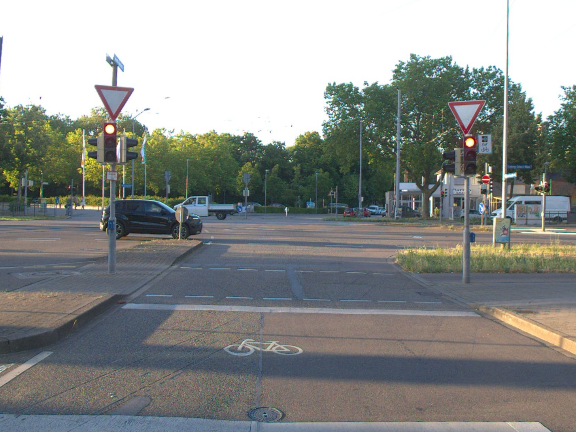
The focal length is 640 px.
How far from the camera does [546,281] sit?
1426 centimetres

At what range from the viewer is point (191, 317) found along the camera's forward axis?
909 centimetres

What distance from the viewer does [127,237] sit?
87.5 ft

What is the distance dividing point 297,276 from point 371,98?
54.0 meters

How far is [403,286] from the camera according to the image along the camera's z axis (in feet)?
44.5

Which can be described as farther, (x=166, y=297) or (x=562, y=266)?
(x=562, y=266)

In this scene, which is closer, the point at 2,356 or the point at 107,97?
the point at 2,356

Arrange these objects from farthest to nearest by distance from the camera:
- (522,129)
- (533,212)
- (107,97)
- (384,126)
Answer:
(384,126) > (522,129) > (533,212) > (107,97)

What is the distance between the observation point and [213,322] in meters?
8.81

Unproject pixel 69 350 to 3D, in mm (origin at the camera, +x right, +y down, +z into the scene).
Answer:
(-2330, 1372, 6879)

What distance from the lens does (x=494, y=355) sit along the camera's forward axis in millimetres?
7046

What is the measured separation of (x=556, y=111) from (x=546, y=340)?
68428 mm

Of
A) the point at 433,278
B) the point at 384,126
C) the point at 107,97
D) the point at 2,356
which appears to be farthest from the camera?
the point at 384,126

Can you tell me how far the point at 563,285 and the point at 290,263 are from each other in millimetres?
7145

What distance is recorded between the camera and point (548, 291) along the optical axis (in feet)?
40.1

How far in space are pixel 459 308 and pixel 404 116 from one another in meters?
56.6

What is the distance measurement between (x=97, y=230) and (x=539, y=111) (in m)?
46.7

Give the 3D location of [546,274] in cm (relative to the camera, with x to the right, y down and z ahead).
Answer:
(635, 138, 1557)

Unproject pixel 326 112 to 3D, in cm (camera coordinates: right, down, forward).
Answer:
(420, -1076, 6966)

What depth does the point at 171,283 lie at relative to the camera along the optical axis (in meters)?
13.0

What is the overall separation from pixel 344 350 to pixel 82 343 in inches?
118

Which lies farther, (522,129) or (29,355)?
(522,129)

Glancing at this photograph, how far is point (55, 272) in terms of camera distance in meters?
14.3
